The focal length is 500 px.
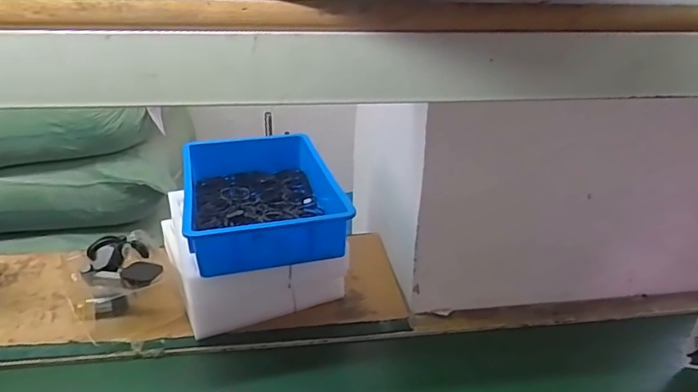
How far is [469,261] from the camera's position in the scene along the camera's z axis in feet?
2.74

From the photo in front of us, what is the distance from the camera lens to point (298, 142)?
3.770ft

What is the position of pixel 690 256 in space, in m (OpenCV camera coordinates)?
(0.537, 0.095, 0.782)

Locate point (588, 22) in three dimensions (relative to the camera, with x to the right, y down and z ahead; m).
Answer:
(0.140, -0.101, 0.291)

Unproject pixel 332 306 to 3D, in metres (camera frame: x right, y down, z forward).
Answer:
(-0.031, 0.211, 0.949)

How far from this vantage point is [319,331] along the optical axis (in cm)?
90.7

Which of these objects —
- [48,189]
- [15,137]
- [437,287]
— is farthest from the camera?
[48,189]

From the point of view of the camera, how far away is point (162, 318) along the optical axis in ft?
3.10

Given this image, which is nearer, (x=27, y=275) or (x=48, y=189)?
(x=27, y=275)

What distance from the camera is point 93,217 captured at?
1760 mm

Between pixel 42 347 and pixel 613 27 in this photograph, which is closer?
pixel 613 27

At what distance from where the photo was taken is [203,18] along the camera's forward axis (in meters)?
0.26

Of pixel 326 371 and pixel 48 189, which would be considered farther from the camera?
pixel 48 189

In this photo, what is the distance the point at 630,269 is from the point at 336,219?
0.61 m

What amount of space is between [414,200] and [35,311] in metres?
0.72

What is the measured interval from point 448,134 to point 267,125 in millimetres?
1999

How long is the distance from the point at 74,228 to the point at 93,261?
3.345ft

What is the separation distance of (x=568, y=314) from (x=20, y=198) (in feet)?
5.71

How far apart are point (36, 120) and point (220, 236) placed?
3.681ft

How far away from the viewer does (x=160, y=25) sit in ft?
0.84

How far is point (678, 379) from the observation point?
2.699 feet

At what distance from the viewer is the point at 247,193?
1032 mm

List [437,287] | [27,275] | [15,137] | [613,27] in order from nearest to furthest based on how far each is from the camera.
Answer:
1. [613,27]
2. [437,287]
3. [27,275]
4. [15,137]
